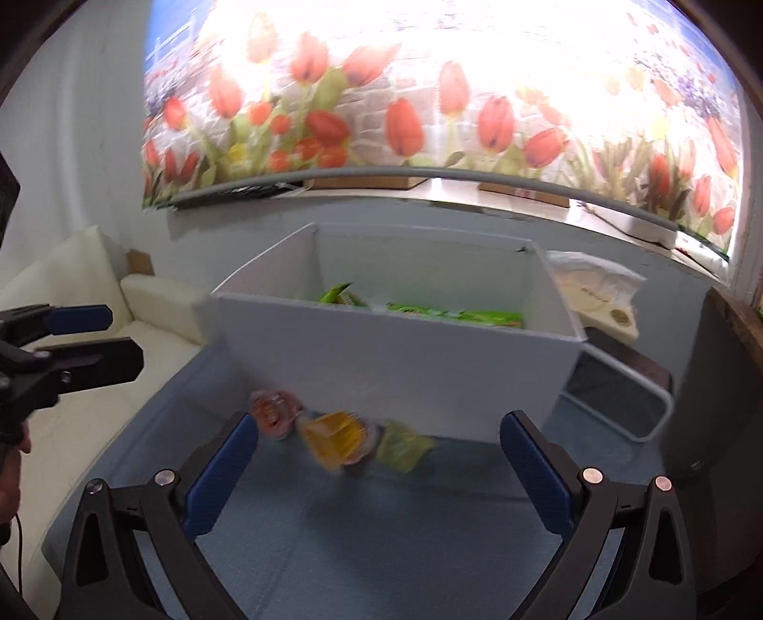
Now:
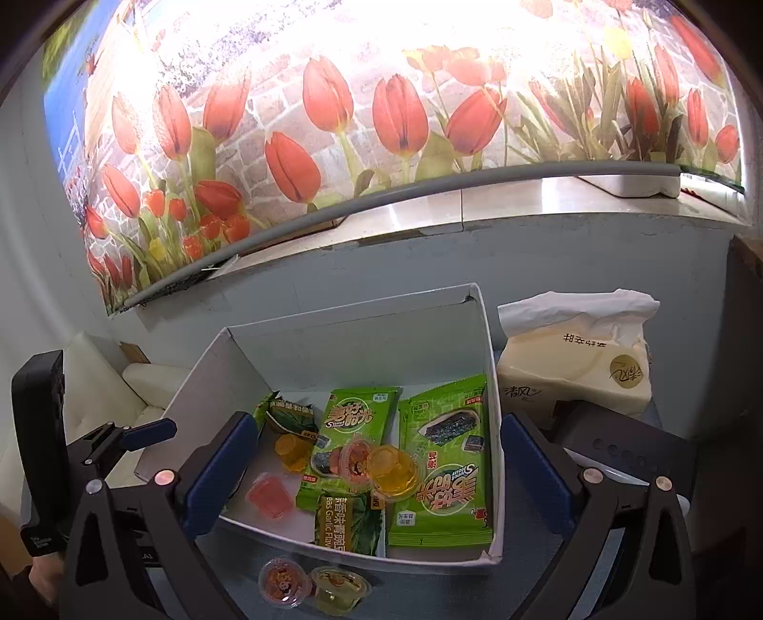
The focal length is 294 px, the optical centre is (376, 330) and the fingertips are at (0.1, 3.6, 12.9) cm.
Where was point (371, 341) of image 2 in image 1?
[441, 264]
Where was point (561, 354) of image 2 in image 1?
[579, 297]
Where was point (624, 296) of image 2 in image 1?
[624, 269]
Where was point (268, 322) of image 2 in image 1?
[362, 226]
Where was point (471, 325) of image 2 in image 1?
[519, 273]
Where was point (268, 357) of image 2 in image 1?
[344, 258]
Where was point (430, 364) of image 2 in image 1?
[478, 296]
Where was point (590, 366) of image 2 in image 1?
[598, 308]
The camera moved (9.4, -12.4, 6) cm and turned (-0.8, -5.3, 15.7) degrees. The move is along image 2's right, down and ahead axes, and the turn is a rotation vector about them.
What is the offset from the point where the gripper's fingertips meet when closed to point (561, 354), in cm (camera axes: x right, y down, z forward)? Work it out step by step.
Match in image 1: (579, 297)
Lens distortion: too large to triangulate
Depth by eye: about 19.2 cm
Right of the camera: about 14.2 cm
Down from the camera: about 1.8 cm
From the fingertips = (right, down, depth) - fingertips = (14.2, 1.8, 19.2) - (0.1, 3.6, 12.9) = (14.1, -1.8, 6.3) cm
Between the fingers? no
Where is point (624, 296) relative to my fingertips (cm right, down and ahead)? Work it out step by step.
Match in image 1: (624, 269)
Lens distortion: too large to triangulate
Depth by eye: about 14.9 cm
Right of the camera: about 17.3 cm
Down from the camera: about -2.3 cm
From the fingertips = (right, down, depth) - fingertips = (17.3, -2.3, 14.9) - (0.1, 3.6, 12.9) = (17.2, -5.9, 2.0) cm
Between the fingers? no
